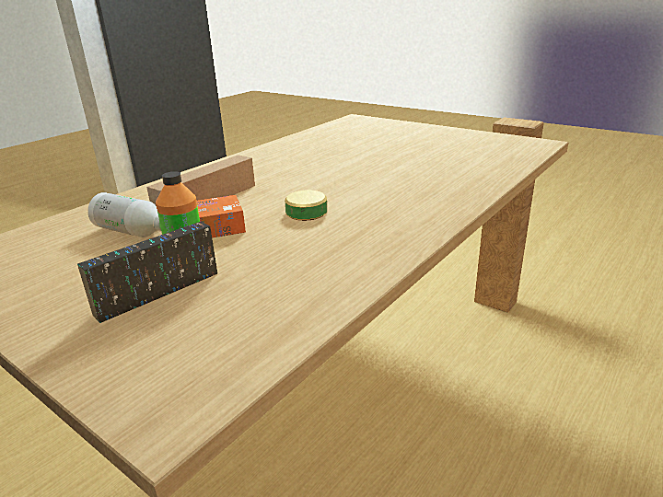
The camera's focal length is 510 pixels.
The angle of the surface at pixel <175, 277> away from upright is 0°.
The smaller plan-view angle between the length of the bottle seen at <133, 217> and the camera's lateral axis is 28°.
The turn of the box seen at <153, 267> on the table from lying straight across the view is 43°.
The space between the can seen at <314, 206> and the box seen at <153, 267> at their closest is 22.5 cm.
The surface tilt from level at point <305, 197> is 0°.
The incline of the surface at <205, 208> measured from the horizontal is 0°.
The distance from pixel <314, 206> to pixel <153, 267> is 35.3 cm.
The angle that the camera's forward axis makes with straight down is 63°.
